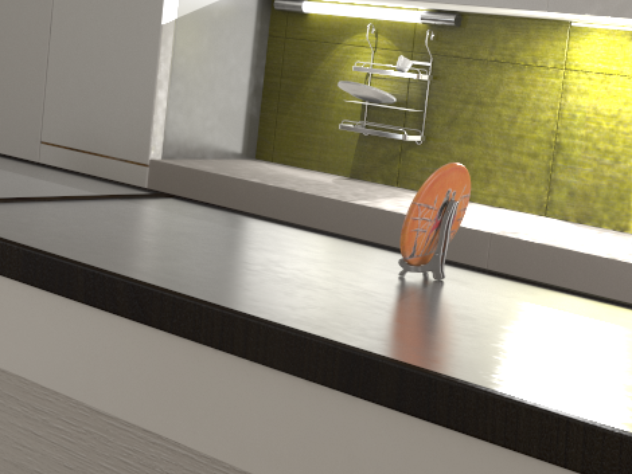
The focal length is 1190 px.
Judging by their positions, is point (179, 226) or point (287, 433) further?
point (179, 226)

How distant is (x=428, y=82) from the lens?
138 inches

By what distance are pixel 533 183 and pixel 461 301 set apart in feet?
5.24

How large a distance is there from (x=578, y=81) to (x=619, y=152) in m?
0.23

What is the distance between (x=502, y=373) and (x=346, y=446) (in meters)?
0.20

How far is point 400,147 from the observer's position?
360cm

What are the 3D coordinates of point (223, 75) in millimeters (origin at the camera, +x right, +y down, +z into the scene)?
(-294, -517, 3817)

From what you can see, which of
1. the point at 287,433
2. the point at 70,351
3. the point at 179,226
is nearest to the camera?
the point at 287,433

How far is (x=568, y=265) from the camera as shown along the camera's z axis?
273 centimetres

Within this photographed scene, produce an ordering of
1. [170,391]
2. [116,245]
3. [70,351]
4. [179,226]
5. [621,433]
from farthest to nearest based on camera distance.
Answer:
[179,226], [116,245], [70,351], [170,391], [621,433]

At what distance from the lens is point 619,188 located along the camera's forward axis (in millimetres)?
3137

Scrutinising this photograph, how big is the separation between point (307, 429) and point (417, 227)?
1.66 feet

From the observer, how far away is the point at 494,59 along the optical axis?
3.37 metres

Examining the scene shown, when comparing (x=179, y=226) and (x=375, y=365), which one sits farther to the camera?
(x=179, y=226)

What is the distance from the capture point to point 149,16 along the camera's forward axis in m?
3.61

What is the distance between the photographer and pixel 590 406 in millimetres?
1290

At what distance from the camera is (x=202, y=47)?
372 centimetres

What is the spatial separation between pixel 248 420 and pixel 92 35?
8.22 ft

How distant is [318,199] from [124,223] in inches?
44.3

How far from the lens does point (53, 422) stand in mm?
2125

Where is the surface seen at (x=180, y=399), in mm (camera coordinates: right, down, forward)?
(-178, 215, 1609)

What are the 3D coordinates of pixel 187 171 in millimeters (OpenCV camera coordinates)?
(-378, -196, 3543)

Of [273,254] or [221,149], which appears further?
[221,149]
